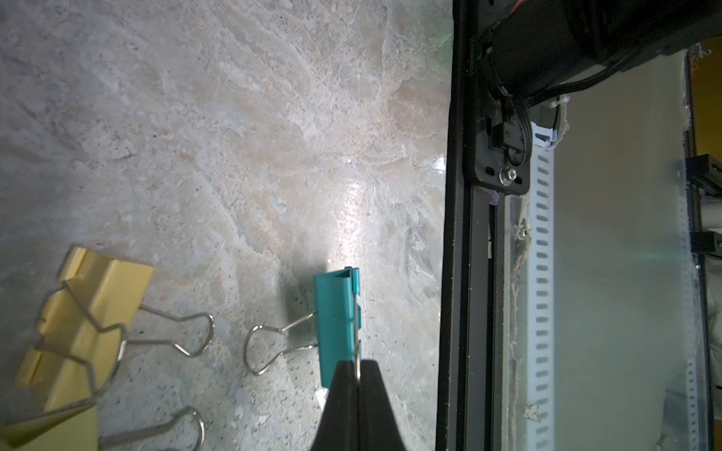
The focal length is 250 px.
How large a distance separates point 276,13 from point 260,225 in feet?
0.391

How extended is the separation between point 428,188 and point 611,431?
331 mm

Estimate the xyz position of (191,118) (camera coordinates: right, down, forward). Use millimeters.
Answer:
(-84, -53, 129)

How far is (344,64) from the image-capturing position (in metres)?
0.167

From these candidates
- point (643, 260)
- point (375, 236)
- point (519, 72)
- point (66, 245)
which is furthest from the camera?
point (643, 260)

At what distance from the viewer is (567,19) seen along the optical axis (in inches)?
6.19

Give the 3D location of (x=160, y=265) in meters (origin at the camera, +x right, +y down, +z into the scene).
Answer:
(-0.092, 0.016, 0.119)

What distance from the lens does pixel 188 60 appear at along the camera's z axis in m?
0.130

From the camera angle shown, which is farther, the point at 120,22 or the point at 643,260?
the point at 643,260

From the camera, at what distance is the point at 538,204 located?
9.45 inches

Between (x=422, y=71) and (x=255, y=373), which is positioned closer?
(x=255, y=373)

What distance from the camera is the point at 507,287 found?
21.2 centimetres

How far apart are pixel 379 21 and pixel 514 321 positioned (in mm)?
245

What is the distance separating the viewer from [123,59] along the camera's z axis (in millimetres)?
118

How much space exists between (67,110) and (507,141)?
0.264 m

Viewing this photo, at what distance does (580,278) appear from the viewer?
26.4 cm

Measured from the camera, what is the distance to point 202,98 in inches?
5.16
